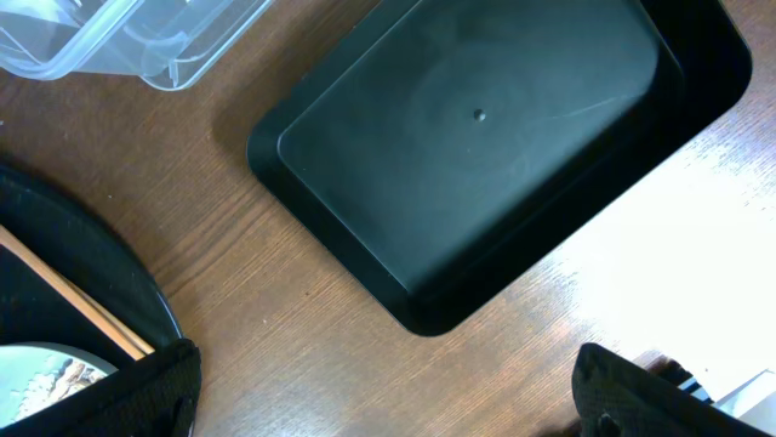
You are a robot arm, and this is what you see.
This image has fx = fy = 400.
If the gripper moves 300 millimeters in the direction it points, is it still short of the chopstick located at (95, 313), or not? (Y/N)
Answer: N.
L/R offset to the shallow black tray located at (489, 111) from the tips? Answer in mm.
Answer: right: 71
How far forward is the shallow black tray located at (489, 111), measured from the fingertips along where the gripper points? Answer in mm. Digits only.
Answer: 206
